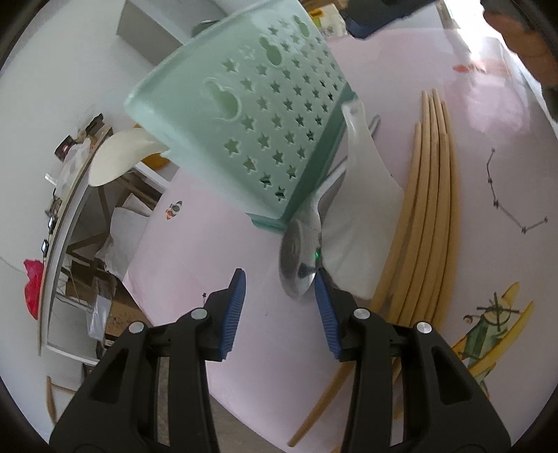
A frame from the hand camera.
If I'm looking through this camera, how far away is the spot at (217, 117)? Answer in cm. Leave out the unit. 9.8
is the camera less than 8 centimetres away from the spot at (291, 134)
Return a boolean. false
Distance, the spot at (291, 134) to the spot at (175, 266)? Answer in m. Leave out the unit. 0.210
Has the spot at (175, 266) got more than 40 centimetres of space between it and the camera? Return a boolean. false
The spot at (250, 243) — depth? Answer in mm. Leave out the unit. 186
